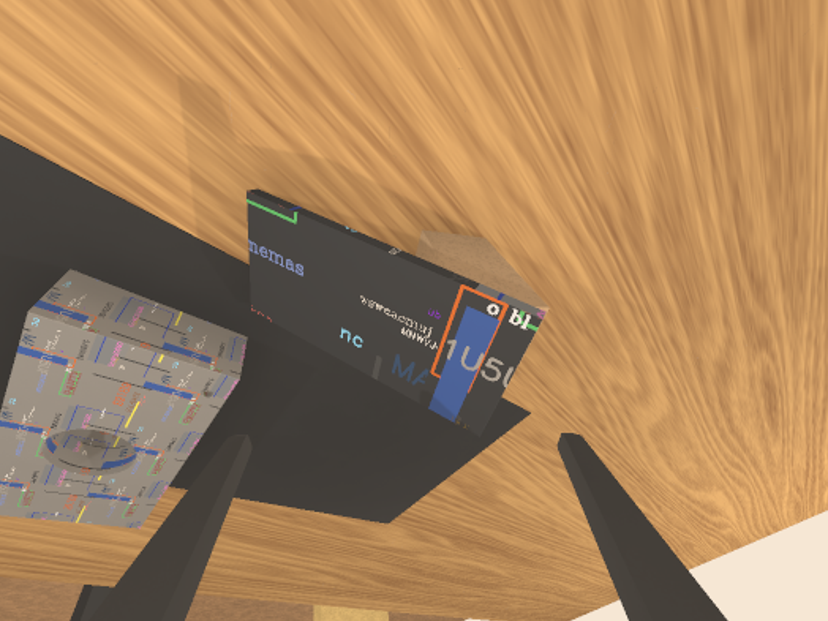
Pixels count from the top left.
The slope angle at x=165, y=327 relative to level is 90 degrees.
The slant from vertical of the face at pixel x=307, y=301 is 49 degrees.
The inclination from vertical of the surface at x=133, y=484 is 90 degrees.
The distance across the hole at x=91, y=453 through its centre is 53mm.
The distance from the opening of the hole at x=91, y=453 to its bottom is 24mm.
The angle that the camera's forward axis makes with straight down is 38 degrees.
